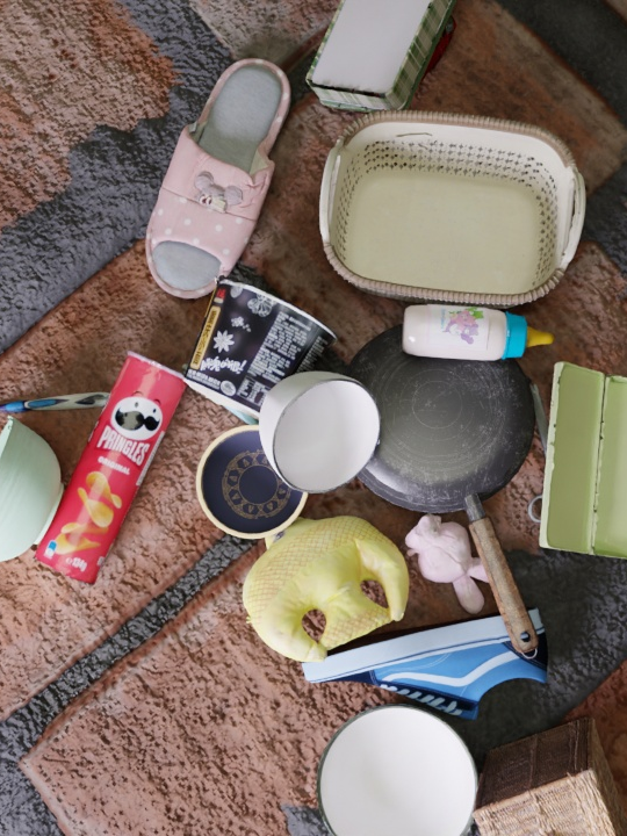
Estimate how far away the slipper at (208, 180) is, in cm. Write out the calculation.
Edges: (262, 59), (178, 298)
Actual span parallel to the image plane ≈ 26.8 cm
Span in the image = √((262 - 178)² + (298 - 59)²) = 253 px
Focal length ≈ 1070 px
Depth = focal length · actual span / span in the image = 1070 · 26.8 / 253 = 113.3 cm
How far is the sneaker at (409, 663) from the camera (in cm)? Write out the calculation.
Edges: (306, 680), (544, 628)
Actual span parallel to the image plane ≈ 23.8 cm
Span in the image = √((544 - 306)² + (680 - 628)²) = 244 px
Depth = focal length · actual span / span in the image = 1070 · 23.8 / 244 = 104.4 cm
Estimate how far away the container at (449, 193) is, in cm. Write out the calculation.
Edges: (318, 208), (586, 208)
Actual span parallel to the image plane ≈ 26.7 cm
Span in the image = 586 - 318 = 268 px
Depth = focal length · actual span / span in the image = 1070 · 26.7 / 268 = 106.6 cm
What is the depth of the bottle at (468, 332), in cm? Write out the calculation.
Edges: (402, 328), (553, 338)
Actual span parallel to the image plane ≈ 14.7 cm
Span in the image = √((553 - 402)² + (338 - 328)²) = 151 px
Depth = focal length · actual span / span in the image = 1070 · 14.7 / 151 = 104.2 cm
